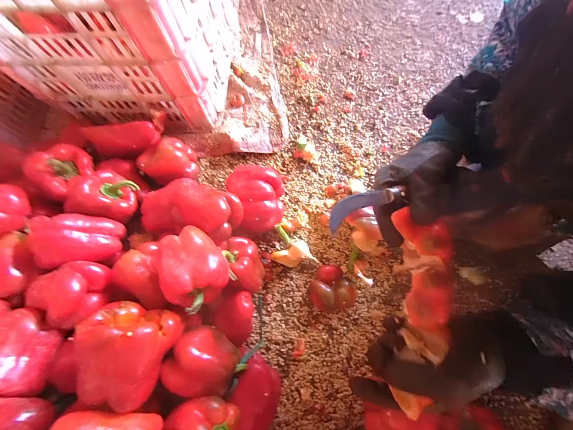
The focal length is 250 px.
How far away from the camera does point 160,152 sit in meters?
0.456

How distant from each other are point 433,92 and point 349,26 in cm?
27.6

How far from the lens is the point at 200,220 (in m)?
0.386

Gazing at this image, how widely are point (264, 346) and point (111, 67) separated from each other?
0.528 metres

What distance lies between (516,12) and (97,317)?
55.9cm

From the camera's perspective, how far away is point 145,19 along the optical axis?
1.045 feet

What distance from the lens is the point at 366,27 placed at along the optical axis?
0.636 meters

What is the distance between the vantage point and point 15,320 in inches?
12.39

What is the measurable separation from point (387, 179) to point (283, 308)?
300mm

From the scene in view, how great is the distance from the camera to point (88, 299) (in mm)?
352

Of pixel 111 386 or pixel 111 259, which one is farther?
pixel 111 259

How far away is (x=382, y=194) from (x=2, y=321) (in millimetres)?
500

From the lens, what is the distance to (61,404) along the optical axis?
0.316 meters

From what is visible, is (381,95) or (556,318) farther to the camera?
(381,95)

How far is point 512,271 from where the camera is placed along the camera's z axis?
0.478 m

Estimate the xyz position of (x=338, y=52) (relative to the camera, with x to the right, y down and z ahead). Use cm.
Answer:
(12.9, -40.4, 61.5)

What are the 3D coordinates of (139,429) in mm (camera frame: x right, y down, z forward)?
(-159, 232, 268)

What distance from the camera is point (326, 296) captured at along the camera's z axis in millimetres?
448

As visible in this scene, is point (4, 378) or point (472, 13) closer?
point (4, 378)

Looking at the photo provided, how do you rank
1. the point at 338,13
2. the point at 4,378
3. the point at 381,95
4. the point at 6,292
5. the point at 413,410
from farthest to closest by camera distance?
the point at 338,13 → the point at 381,95 → the point at 6,292 → the point at 4,378 → the point at 413,410

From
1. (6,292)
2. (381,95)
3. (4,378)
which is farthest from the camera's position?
(381,95)

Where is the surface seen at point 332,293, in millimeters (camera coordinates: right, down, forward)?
(84, 143, 449)

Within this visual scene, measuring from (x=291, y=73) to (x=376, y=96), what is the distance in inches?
8.30
